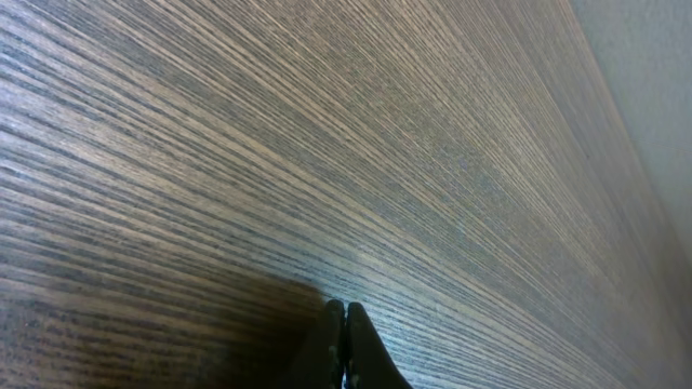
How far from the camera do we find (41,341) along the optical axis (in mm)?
61

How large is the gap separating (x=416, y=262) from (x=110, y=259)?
0.308 ft

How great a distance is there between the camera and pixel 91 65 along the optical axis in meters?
0.07

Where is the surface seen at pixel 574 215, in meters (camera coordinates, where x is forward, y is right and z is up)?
(0.235, 0.154, -0.013)

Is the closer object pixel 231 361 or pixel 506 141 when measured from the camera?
pixel 231 361

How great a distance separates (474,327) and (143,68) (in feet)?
0.49

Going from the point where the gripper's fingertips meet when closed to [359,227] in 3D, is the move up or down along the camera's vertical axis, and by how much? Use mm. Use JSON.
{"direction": "up", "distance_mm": 24}

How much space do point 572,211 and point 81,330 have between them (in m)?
0.26

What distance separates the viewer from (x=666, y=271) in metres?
0.43

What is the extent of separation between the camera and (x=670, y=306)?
0.43 m

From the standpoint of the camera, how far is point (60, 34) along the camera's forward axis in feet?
0.22

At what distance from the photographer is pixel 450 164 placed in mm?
145

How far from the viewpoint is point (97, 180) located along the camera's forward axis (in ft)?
0.22

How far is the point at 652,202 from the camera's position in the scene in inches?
15.82

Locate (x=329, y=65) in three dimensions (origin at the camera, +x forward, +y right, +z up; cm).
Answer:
(10.8, -0.5, 4.0)

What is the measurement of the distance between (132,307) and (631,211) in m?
0.42

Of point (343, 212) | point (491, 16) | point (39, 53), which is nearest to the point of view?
point (39, 53)

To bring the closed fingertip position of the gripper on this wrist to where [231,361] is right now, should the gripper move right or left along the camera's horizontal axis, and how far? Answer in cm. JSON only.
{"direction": "left", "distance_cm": 2.6}

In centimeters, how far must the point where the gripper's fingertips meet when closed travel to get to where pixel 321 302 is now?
0.8

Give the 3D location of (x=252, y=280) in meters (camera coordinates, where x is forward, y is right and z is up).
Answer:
(0.087, -0.023, -0.021)

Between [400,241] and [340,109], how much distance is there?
0.05 meters

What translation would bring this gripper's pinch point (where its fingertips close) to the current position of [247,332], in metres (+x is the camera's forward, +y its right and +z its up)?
(-0.010, -0.023, 0.000)

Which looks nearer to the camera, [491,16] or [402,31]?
[402,31]

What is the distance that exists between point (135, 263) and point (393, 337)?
0.08m

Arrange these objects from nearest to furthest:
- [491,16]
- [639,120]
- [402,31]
[402,31]
[491,16]
[639,120]

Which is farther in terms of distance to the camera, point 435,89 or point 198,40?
point 435,89

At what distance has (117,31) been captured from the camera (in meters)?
0.07
